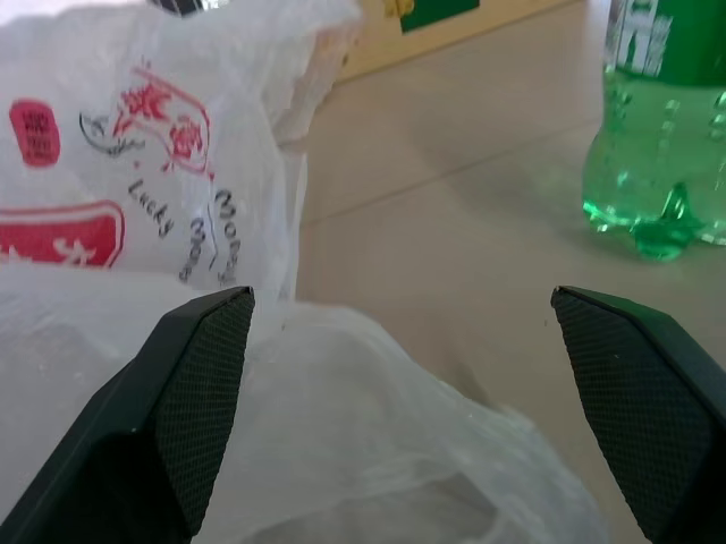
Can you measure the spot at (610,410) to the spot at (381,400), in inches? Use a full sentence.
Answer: The 3D distance between the spot at (610,410) and the spot at (381,400) comes to 3.2 in.
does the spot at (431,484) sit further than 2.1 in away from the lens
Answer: yes
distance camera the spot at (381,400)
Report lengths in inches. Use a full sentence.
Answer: The z-distance from the camera to the spot at (381,400) is 5.8 in.
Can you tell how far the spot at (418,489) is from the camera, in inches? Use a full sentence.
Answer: Seen from the camera, the spot at (418,489) lies at a depth of 5.0 in.
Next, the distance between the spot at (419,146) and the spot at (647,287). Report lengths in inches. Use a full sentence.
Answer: The distance separating the spot at (419,146) and the spot at (647,287) is roughly 6.2 in.
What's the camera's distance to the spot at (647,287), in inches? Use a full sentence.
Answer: From the viewpoint of this photo, the spot at (647,287) is 6.5 in away.
